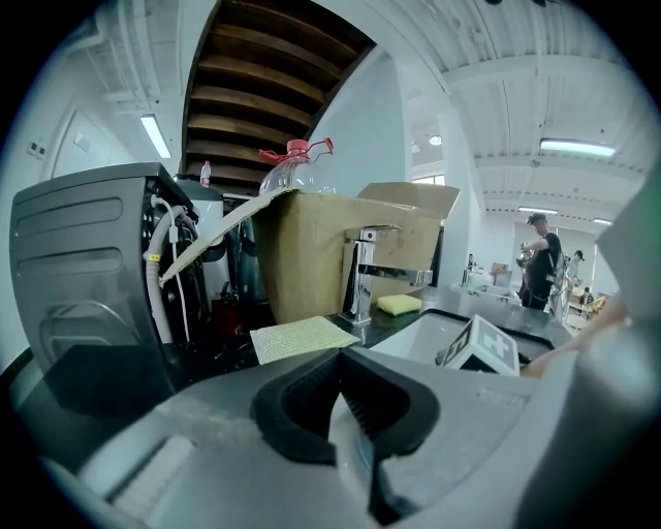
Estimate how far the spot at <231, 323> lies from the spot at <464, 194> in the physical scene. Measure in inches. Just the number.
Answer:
74.7
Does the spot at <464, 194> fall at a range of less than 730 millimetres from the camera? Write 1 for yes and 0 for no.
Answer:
0
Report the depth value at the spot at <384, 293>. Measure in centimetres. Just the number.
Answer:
40.8
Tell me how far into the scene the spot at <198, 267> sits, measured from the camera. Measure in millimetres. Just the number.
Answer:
597
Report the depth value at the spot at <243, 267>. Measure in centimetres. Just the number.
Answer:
113.6
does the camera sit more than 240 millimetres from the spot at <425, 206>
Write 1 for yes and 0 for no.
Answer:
1
